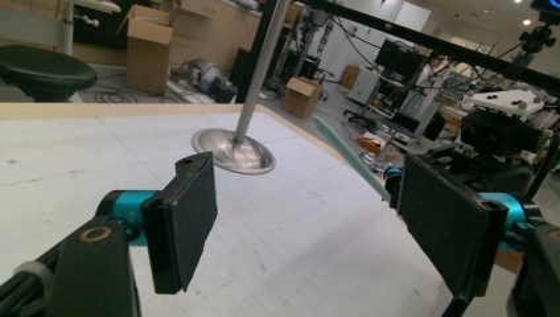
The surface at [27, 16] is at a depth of 1.48 m.
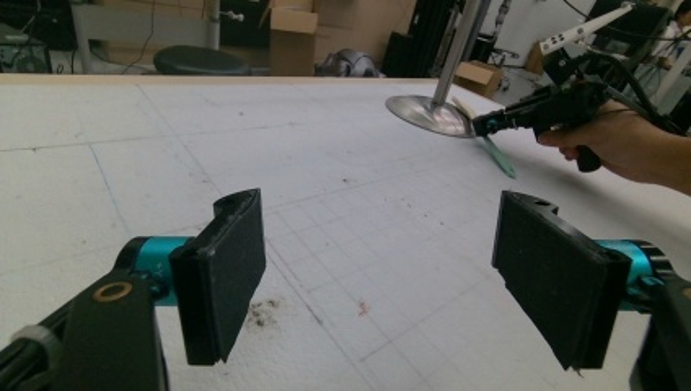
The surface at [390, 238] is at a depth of 0.26 m.
